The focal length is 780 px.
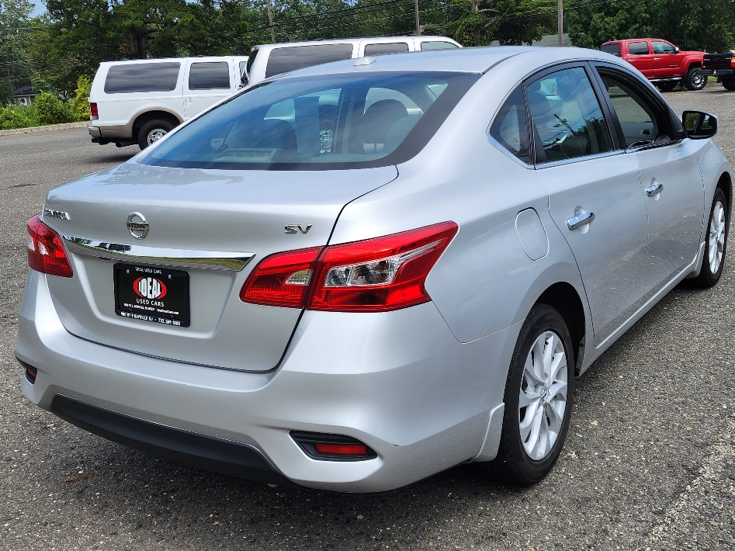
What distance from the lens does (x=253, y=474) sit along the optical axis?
2346 mm

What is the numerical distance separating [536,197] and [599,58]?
1350mm

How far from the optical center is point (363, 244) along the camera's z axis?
219cm

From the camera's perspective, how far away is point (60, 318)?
2754 millimetres

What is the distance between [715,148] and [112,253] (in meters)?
4.02

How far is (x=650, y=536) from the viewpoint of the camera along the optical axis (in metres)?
2.59

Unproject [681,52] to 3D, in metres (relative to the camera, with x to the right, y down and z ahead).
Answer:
(11.54, -8.19, 28.44)

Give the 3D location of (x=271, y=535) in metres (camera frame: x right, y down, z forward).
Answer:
(-0.33, 0.90, 2.72)

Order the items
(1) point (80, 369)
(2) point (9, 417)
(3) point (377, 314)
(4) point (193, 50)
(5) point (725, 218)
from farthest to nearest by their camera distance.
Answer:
(4) point (193, 50) → (5) point (725, 218) → (2) point (9, 417) → (1) point (80, 369) → (3) point (377, 314)

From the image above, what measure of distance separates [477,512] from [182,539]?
1039mm

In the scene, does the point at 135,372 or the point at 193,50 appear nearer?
the point at 135,372

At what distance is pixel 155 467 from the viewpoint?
324cm

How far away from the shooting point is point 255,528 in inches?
109

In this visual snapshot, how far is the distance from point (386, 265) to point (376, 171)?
415 mm

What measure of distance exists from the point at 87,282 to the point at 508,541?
1.66 metres

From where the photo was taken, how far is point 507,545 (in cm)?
259

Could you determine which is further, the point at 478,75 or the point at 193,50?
the point at 193,50

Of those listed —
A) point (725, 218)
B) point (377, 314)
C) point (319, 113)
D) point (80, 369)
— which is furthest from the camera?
point (725, 218)

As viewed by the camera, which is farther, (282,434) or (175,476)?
(175,476)

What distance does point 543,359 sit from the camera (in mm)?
2864

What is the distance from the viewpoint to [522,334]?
2652 millimetres

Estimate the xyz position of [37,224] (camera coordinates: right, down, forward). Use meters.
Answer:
(-1.20, -0.18, 2.84)

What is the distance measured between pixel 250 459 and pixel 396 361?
0.54 m
